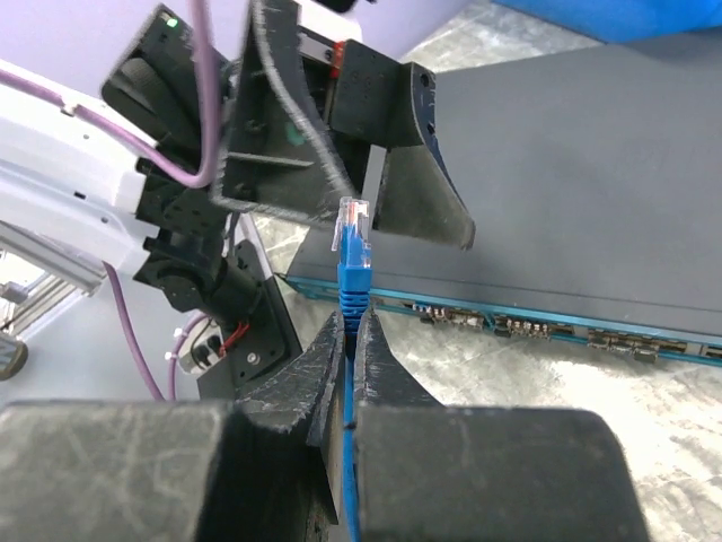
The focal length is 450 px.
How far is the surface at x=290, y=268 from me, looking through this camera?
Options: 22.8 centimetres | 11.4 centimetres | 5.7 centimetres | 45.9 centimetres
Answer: 45.9 centimetres
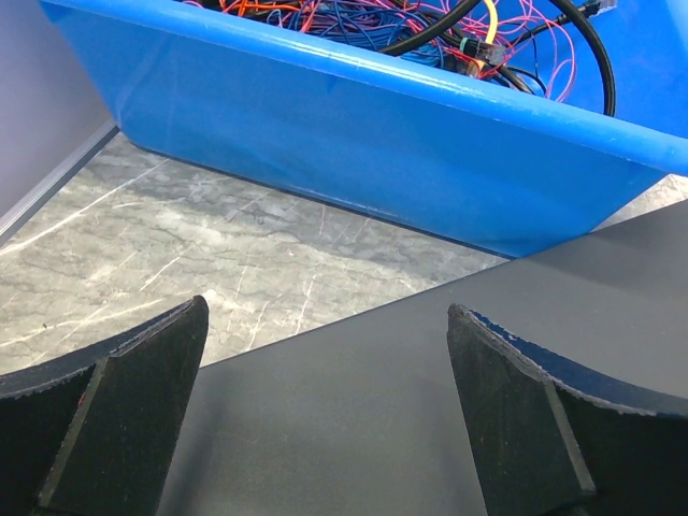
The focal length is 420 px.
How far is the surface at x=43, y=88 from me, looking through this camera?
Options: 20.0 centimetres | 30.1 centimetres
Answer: 30.1 centimetres
